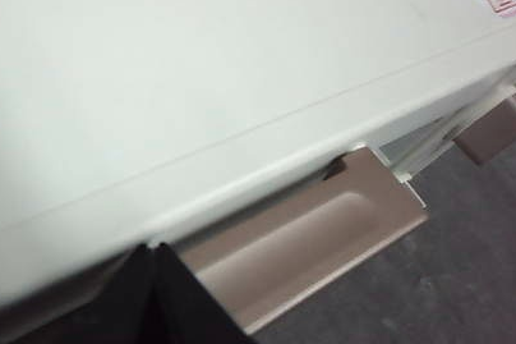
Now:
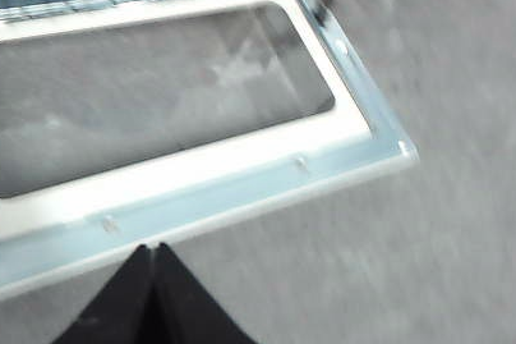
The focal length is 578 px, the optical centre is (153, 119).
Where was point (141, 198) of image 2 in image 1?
out of view
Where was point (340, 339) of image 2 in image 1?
out of view
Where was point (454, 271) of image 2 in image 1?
out of view
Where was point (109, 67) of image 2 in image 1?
out of view
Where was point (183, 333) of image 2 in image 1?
on the gripper
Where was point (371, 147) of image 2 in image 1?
out of view
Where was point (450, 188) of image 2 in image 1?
out of view
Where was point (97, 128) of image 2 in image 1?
out of view
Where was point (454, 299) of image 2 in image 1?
out of view
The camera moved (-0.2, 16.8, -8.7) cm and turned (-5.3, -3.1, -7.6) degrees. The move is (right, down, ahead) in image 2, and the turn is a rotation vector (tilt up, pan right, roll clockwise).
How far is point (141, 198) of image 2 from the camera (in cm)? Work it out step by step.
Match in image 1: out of view, so can't triangulate
Depth by eye ≈ 29.7 cm
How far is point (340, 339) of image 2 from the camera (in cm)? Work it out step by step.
Match in image 1: out of view, so can't triangulate
Depth by eye ≈ 33.8 cm
